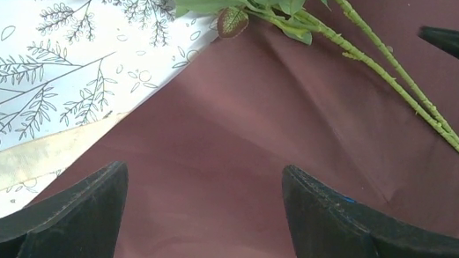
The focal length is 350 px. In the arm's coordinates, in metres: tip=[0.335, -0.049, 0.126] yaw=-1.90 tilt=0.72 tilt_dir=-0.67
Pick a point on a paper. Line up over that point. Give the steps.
Paper: at (222, 206)
Spot straight below the gripper: (163, 125)
Error right in the image ≈ 0.046 m
Error up in the image ≈ -0.068 m
Image right, in the arm's axes = (cos(yaw), sin(yaw)) = (cos(-1.90), sin(-1.90)) = (-0.323, -0.946)
Image up, in the arm's axes = (-sin(yaw), cos(yaw)) = (0.946, -0.323)
Move = error right * image right + error up * image up = 0.046 * (-0.323, -0.946) + (-0.068) * (0.946, -0.323) = (-0.079, -0.022) m
New position = tip + move = (0.335, -0.049) + (-0.079, -0.022) = (0.256, -0.071) m
Length of the move = sqrt((-0.079)^2 + (-0.022)^2) = 0.082 m
Lined up before moving (within 0.02 m)? 0.082 >= 0.02, so no
